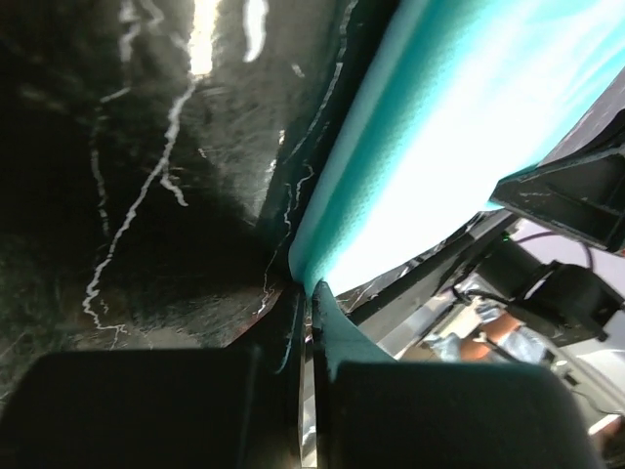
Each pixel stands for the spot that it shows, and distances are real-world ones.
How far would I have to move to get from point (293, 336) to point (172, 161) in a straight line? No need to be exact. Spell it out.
Five centimetres

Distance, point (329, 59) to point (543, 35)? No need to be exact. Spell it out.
Nine centimetres

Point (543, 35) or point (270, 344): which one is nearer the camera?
Point (270, 344)

